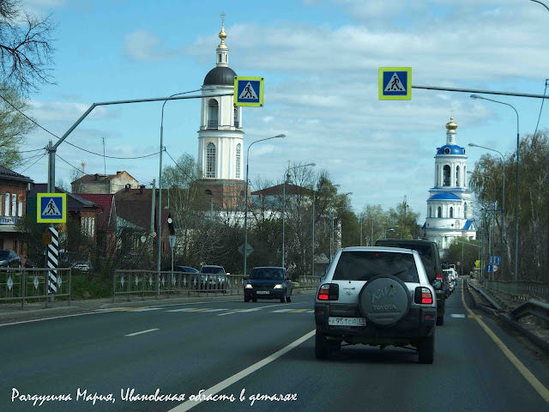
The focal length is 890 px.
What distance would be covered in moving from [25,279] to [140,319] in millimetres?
3966

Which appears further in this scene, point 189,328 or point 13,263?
point 13,263

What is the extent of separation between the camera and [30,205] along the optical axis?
3012 inches

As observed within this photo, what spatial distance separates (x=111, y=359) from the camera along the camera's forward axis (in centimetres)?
1321

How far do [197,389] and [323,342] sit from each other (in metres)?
3.33

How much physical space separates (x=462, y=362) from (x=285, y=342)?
3655 millimetres

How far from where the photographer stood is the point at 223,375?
1151 centimetres

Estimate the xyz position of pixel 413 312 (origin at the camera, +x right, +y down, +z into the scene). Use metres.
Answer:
(1.95, 1.48, 12.52)

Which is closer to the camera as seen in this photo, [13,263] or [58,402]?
[58,402]

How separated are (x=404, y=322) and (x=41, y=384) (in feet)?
16.3

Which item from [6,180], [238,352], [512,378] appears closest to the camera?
[512,378]

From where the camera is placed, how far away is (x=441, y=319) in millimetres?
23312

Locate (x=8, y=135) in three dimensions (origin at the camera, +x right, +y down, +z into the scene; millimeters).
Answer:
(-19131, -5083, 64250)

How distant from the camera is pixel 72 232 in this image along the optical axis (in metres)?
40.5

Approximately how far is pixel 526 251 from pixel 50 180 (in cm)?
5418

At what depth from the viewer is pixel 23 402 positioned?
9.31 metres

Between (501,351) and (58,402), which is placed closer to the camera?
(58,402)

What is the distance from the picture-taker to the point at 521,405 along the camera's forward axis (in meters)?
9.68

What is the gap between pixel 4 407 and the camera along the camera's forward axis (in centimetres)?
900

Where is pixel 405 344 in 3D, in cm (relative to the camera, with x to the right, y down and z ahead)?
(191, 202, 1307)

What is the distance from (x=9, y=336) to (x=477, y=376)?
905cm

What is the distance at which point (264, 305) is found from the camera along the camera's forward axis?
1294 inches

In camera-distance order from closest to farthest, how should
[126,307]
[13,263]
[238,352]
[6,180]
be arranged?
1. [238,352]
2. [126,307]
3. [13,263]
4. [6,180]
